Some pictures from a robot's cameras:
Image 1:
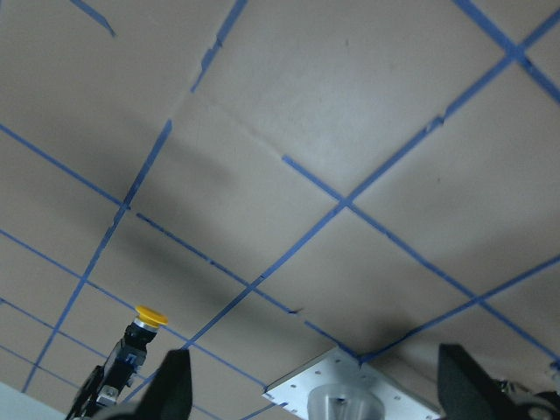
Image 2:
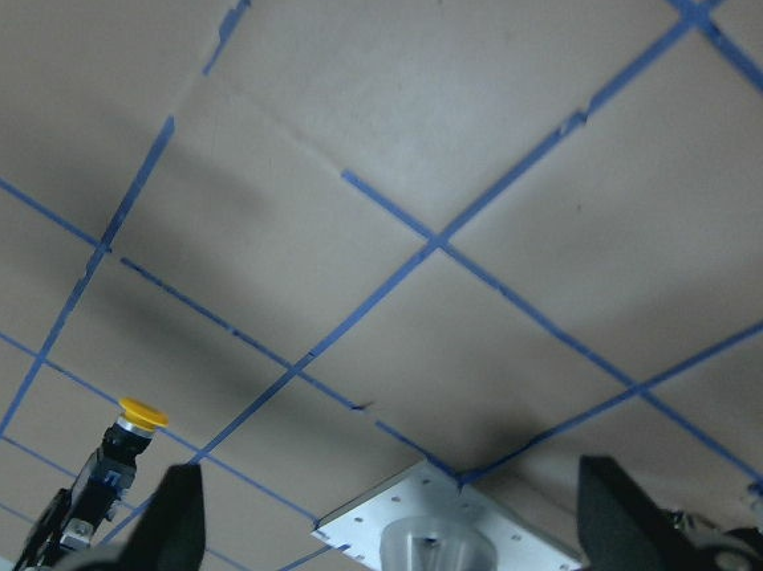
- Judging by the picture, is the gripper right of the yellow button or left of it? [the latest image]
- right
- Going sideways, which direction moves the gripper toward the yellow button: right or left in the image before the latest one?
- left
